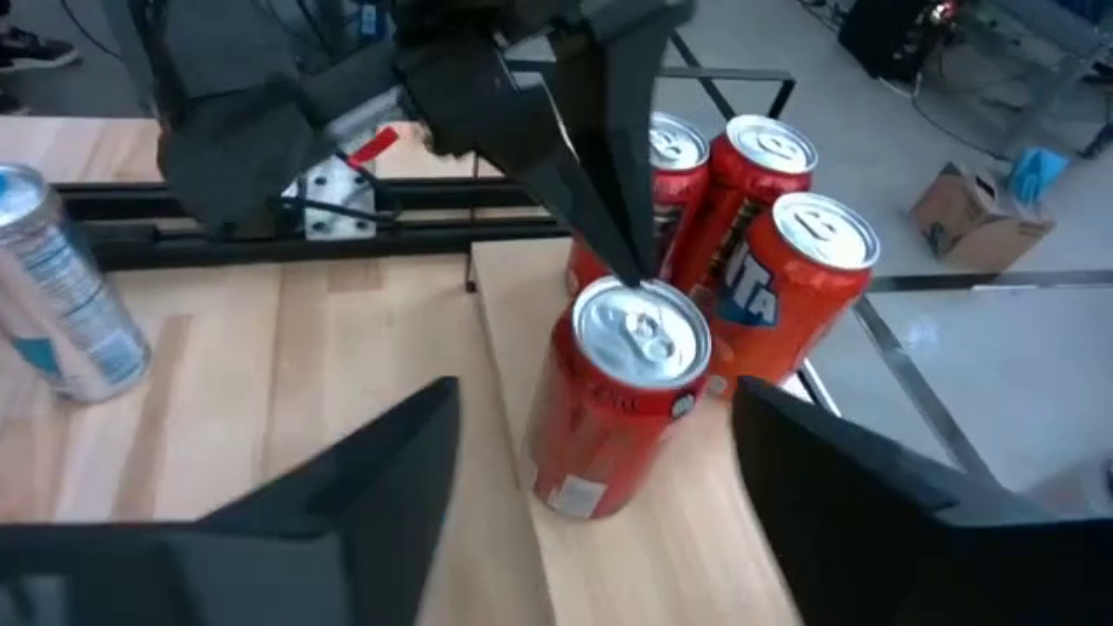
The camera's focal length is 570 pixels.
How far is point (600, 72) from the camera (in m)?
0.141
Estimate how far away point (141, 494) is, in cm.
30.2
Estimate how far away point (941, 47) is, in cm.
290.1
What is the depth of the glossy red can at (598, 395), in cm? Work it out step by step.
True span ≈ 5.6 cm
Edges: (546, 385), (687, 412)
Apparent span = √((687 − 546)² + (412 − 385)²) = 144 px
Depth = focal length × true span ÷ apparent span = 570 × 5.6 ÷ 144 = 22.2 cm
